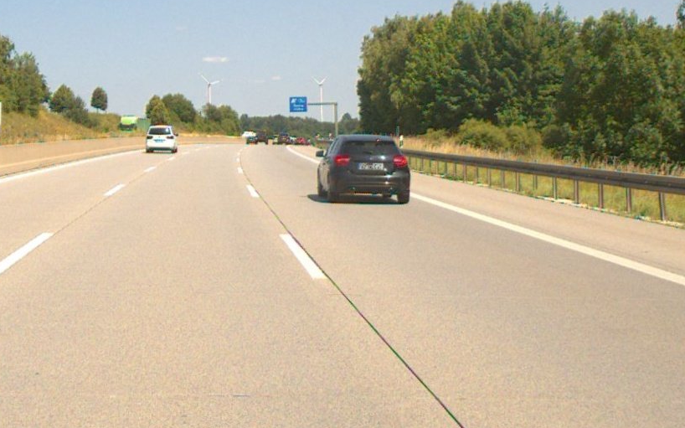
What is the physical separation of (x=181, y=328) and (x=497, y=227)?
492 inches

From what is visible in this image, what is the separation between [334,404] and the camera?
768cm

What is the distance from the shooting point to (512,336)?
10495 mm

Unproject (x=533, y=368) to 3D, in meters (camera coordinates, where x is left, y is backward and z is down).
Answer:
(-1.23, -9.07, 0.96)

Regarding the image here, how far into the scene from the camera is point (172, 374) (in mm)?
8468

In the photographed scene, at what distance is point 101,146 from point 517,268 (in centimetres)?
6284

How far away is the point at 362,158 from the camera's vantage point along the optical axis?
27778mm

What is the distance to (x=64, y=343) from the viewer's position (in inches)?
378

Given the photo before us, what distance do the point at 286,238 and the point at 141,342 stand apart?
31.2 feet

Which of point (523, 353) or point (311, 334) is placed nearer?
point (523, 353)

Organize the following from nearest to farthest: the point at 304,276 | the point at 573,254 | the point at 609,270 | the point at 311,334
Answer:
the point at 311,334
the point at 304,276
the point at 609,270
the point at 573,254

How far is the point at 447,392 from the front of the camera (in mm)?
8120

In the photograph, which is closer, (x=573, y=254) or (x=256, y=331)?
(x=256, y=331)

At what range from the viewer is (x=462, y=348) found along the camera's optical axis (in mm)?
9878

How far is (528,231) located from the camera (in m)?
21.4

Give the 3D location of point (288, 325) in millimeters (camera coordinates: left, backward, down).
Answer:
(437, -10813, 841)

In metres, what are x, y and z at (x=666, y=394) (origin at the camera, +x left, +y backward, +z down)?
(-1.89, -8.26, 1.00)

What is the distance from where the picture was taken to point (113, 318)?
10888 mm

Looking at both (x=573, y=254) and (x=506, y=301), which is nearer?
(x=506, y=301)

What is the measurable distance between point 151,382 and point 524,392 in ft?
7.29

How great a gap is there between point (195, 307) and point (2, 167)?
105 feet

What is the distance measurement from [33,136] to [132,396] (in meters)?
47.4

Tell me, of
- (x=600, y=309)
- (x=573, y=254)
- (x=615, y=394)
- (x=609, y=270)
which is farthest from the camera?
(x=573, y=254)
